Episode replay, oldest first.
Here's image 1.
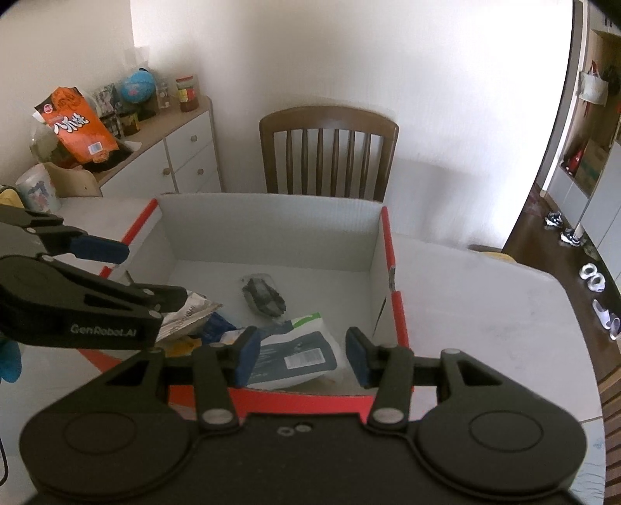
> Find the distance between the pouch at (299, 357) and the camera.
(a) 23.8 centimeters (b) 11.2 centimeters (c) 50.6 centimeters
(a) 23.8 centimeters
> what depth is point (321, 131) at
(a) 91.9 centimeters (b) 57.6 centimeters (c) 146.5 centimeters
(a) 91.9 centimeters
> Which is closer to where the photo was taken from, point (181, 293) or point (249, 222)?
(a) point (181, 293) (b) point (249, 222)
(a) point (181, 293)
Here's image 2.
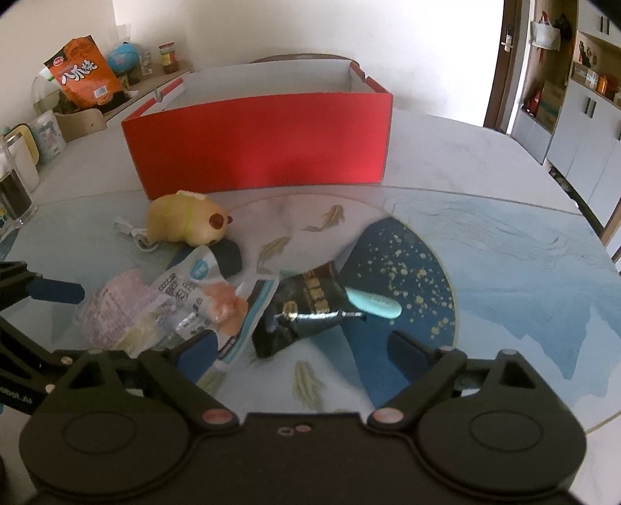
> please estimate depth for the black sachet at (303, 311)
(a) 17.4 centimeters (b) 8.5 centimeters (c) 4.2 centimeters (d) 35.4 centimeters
(a) 17.4 centimeters
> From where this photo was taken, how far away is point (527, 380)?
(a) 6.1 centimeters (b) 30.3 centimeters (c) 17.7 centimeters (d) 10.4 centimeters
(a) 6.1 centimeters
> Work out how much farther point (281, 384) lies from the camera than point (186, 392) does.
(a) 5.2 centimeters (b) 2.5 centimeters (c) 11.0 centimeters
(c) 11.0 centimeters
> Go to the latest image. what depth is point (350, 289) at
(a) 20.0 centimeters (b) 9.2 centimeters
(a) 20.0 centimeters
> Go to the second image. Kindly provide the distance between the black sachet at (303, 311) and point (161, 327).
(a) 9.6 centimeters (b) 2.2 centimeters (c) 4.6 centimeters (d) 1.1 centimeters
(a) 9.6 centimeters
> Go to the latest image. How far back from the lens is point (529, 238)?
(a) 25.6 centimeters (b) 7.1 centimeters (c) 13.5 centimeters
(a) 25.6 centimeters
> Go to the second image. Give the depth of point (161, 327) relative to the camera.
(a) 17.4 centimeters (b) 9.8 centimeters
(a) 17.4 centimeters
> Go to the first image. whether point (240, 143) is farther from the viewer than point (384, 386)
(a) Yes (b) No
(a) Yes
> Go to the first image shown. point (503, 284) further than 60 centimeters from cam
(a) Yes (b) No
(b) No
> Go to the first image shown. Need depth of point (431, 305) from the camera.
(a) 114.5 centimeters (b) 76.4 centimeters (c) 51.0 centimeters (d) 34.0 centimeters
(d) 34.0 centimeters
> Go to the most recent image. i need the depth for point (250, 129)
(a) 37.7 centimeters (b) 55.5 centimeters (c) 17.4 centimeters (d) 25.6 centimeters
(d) 25.6 centimeters
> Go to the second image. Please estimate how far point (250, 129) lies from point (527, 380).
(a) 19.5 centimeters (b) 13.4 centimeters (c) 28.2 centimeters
(c) 28.2 centimeters
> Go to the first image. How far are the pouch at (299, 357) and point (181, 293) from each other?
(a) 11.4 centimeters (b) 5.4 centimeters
(a) 11.4 centimeters
